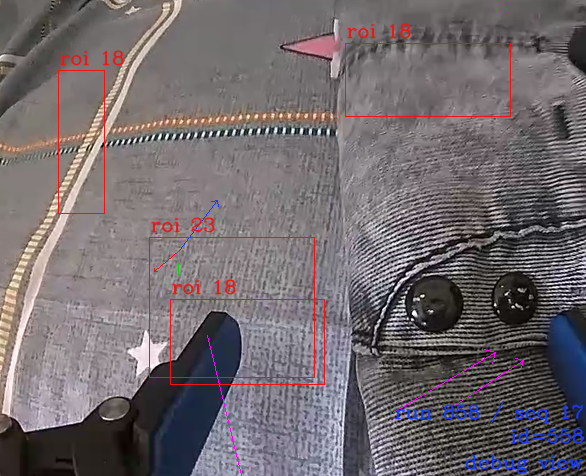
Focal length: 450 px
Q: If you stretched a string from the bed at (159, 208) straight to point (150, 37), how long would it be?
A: ~16.8 cm
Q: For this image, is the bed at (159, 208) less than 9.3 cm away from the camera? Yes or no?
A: no
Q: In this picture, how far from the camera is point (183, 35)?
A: ~26.9 cm
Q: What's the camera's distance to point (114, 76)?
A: ~25.6 cm
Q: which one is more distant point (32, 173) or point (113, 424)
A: point (32, 173)
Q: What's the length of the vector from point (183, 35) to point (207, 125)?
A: ~10.9 cm
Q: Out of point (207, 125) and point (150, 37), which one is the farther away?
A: point (150, 37)
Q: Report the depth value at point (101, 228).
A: ~17.9 cm
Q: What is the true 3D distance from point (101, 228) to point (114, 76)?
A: ~12.7 cm
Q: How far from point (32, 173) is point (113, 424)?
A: ~19.2 cm
